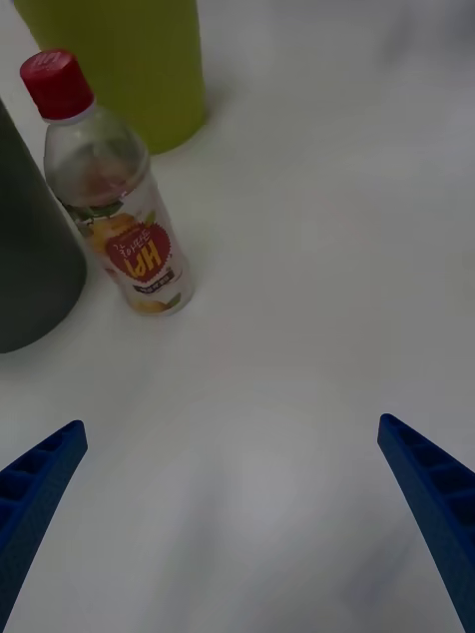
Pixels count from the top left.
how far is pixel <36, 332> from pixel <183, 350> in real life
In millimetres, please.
140 millimetres
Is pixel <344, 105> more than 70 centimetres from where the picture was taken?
nope
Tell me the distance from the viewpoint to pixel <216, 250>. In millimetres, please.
389 millimetres
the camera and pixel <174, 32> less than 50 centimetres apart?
yep
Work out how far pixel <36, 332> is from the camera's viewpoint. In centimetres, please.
35.8 centimetres
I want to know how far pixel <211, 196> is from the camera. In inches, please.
16.8 inches
